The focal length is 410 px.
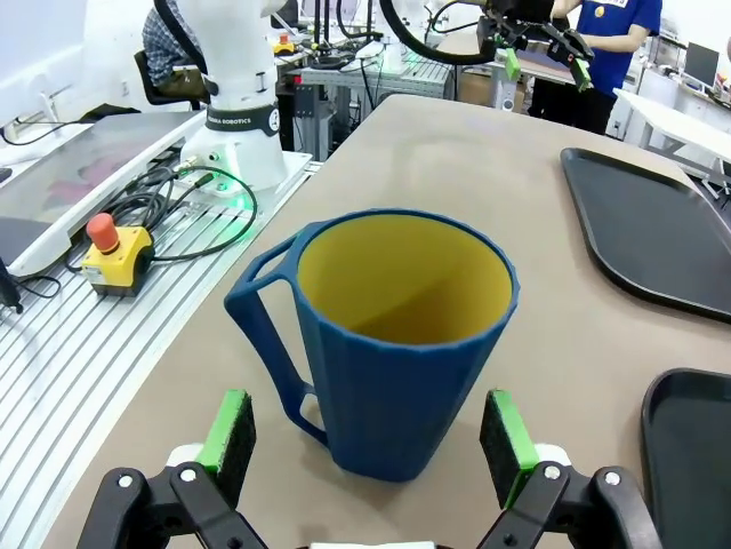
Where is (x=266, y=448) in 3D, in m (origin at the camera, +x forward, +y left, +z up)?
(0.207, 0.054, -0.089)

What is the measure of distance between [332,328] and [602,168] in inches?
23.06

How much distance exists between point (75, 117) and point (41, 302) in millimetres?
2552

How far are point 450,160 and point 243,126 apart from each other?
0.340 metres

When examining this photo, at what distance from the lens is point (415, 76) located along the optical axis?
154.3 cm

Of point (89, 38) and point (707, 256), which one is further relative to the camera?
point (89, 38)

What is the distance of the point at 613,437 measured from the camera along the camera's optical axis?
21.3 cm

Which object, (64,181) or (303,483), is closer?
(303,483)

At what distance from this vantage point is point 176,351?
255 mm

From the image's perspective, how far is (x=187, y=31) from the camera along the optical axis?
52.5cm

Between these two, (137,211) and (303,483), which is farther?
(137,211)

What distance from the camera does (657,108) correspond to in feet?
3.724

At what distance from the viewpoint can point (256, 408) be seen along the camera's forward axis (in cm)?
22.6

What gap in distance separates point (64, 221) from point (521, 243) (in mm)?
643

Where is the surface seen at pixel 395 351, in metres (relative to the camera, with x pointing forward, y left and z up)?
(0.111, -0.008, -0.018)

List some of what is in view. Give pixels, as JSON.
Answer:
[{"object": "blue cup", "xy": [394, 336]}]

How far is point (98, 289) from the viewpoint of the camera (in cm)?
48.1

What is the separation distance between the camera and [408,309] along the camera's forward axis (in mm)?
192
